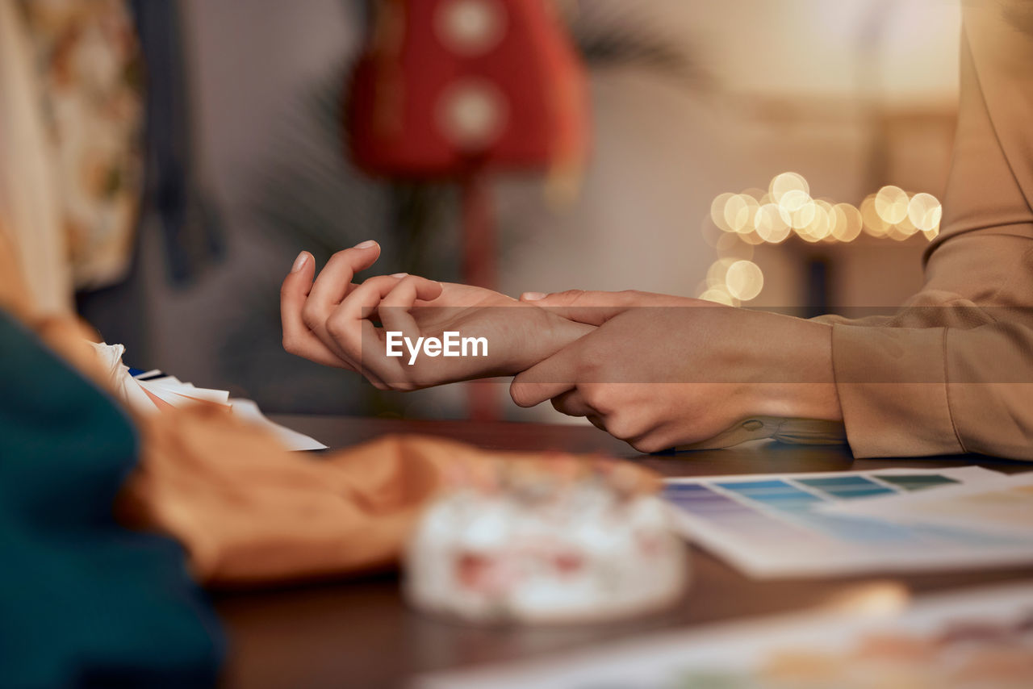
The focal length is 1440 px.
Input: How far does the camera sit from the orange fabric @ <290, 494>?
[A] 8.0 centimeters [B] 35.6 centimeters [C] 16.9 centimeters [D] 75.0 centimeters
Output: [D]
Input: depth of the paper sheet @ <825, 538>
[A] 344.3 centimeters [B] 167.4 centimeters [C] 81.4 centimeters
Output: [C]
